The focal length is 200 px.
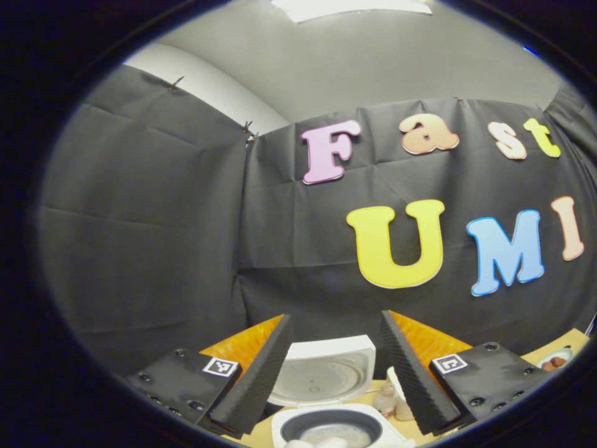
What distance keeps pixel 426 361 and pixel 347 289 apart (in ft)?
2.191

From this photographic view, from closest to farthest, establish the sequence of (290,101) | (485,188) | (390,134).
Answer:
(485,188) → (390,134) → (290,101)

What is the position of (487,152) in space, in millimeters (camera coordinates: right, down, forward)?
(777, -363, 493)

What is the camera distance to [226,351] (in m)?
0.088

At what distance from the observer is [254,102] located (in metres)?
2.033

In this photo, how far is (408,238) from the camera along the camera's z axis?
2.059ft

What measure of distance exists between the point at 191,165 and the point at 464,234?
1156mm

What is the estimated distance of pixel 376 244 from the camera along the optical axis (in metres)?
0.667

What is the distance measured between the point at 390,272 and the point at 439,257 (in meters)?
0.190

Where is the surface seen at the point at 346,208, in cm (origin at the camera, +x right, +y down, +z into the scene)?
(18.9, -7.2, 76.2)

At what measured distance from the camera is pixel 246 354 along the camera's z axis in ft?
0.281

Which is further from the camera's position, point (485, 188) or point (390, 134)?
point (390, 134)

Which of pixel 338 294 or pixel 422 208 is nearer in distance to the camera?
pixel 422 208

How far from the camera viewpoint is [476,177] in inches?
20.42

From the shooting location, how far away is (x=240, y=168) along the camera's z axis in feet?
3.386

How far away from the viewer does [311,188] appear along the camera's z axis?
0.874m

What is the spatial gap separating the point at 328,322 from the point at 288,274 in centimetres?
27.5

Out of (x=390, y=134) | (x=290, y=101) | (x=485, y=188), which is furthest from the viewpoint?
(x=290, y=101)

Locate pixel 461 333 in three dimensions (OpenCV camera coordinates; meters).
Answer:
(0.581, 0.476, 0.439)

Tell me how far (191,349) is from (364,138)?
130.4 cm

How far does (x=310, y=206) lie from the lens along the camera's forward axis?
84.4cm

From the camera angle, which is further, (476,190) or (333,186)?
(333,186)

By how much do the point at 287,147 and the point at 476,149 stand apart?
3.119 ft
